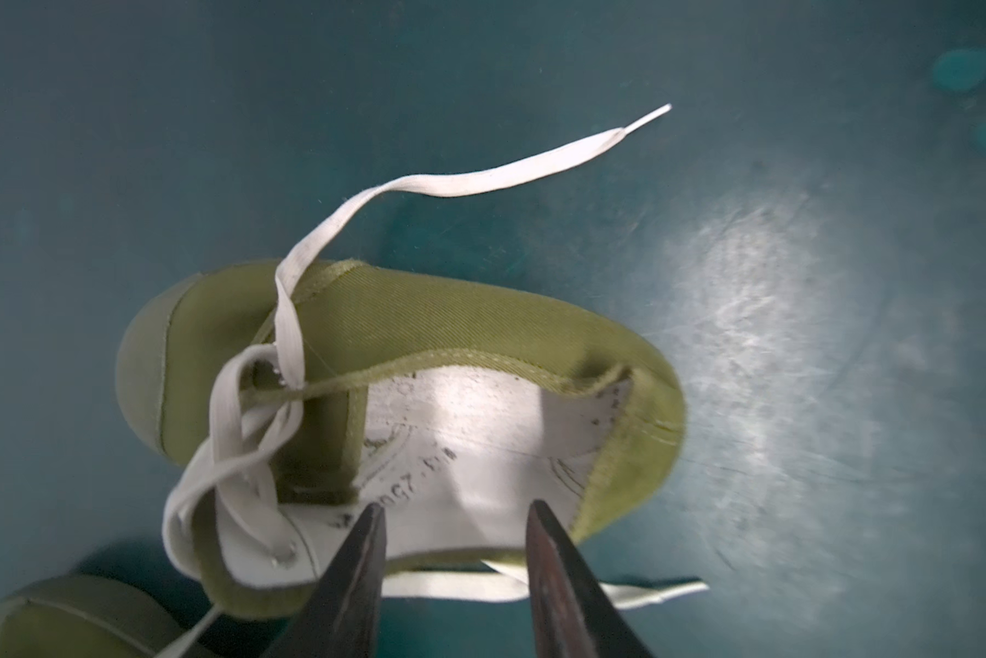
Would the hand remain short of the shoe at (71, 615) following a 30 mm forward move along its axis? Write 1 for yes and 0 for no.
1
How far in front of the end effector tip, along its axis, is the insole? (in mm) Reply in plain English.
Close to 53 mm.
what correction lines the end effector up with the shoe at (71, 615)? horizontal and vertical
(in mm) Reply in plain English.
I'd say 210 mm to the left and 138 mm down.
How much lateral travel brings the tool tip in line with the insole? (in mm) Reply in plain English.
For the insole: 9 mm to the right.
